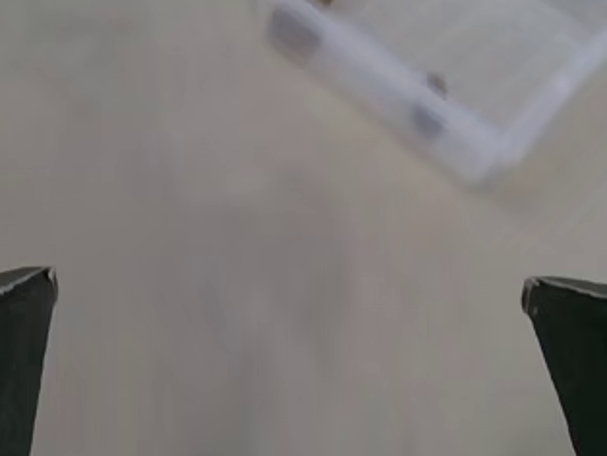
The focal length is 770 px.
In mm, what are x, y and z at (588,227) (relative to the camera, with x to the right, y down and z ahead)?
(84, 0, 234)

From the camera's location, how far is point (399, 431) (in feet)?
0.604

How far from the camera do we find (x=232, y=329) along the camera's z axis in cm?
19.2

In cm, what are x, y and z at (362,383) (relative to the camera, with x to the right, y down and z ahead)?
(1.4, 3.8, 19.0)

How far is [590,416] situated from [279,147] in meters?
0.152

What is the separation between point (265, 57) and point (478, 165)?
0.076 m

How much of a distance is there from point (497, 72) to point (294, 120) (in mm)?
75

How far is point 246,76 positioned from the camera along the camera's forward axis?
0.796 feet

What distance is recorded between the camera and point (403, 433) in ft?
0.603

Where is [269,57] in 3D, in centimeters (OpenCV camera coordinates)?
(-1.1, -5.6, 25.0)

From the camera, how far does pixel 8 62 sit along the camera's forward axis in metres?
0.226

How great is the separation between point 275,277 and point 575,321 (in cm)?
11.7

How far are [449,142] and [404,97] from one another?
0.75 inches

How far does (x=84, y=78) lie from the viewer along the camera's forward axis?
22.8 centimetres

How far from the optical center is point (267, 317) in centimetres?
19.6

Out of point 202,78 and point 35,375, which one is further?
point 202,78

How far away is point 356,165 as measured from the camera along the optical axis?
232mm

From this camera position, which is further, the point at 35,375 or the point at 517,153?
the point at 517,153

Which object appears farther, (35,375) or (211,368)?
(211,368)

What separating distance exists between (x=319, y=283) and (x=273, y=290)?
0.013 m

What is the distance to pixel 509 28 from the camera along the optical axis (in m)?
0.278
